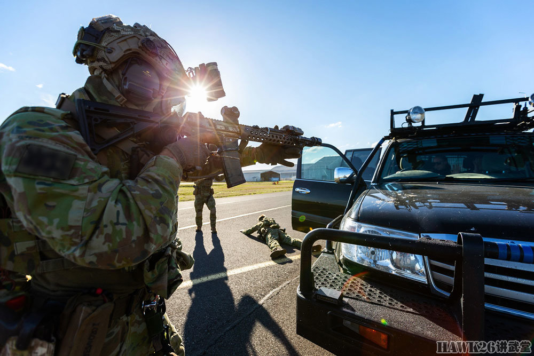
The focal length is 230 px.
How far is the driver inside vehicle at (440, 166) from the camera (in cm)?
255.3
